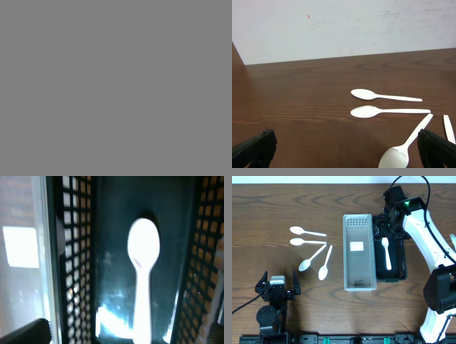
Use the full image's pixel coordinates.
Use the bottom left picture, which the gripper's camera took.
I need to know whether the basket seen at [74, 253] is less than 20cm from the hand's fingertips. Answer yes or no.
Yes.
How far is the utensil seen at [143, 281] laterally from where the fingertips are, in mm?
Close to 17mm to the right.
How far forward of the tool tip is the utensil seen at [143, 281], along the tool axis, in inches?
The utensil seen at [143, 281]: 4.3in.
